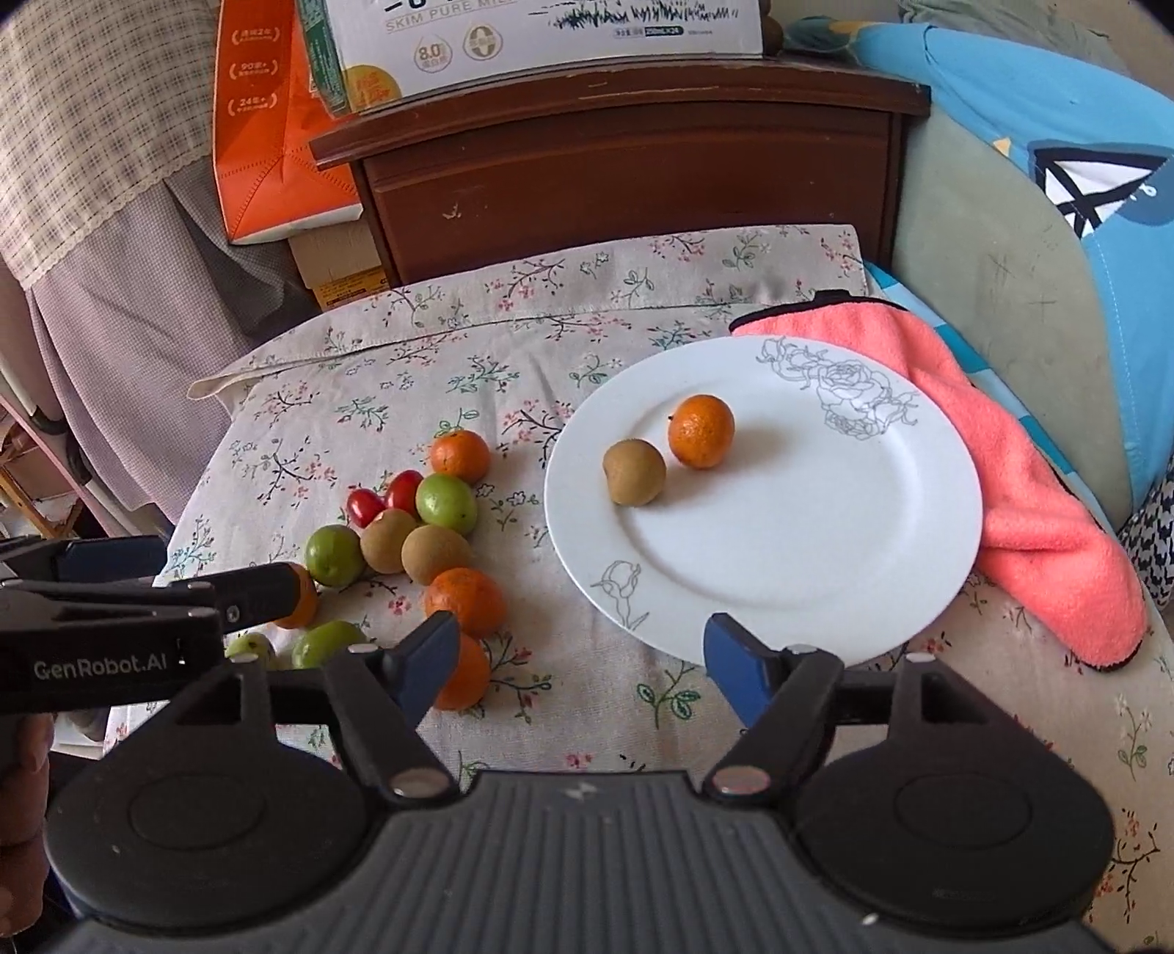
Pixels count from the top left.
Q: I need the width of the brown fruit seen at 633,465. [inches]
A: 1.0 in
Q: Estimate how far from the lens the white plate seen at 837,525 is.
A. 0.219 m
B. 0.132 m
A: A.
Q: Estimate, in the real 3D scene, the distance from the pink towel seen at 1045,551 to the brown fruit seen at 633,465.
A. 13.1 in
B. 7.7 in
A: B.
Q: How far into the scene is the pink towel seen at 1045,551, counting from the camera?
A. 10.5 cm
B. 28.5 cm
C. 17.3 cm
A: C.
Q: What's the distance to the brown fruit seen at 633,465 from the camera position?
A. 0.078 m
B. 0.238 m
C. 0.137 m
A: B.
